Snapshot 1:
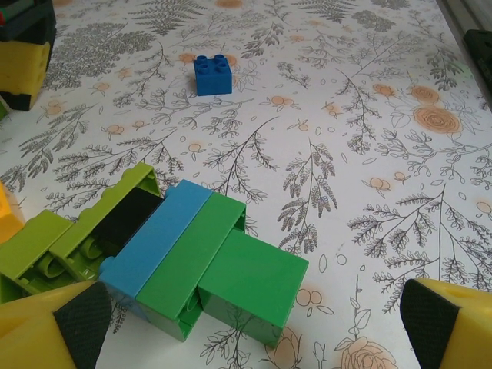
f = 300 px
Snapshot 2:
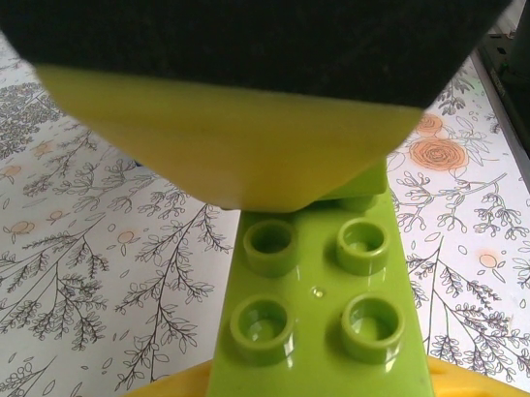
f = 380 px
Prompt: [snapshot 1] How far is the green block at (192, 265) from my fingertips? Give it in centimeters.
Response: The fingertips are 4.0 cm from the green block at (192, 265).

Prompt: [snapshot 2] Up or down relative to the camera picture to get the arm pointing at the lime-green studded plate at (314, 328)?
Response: Move the hand up.

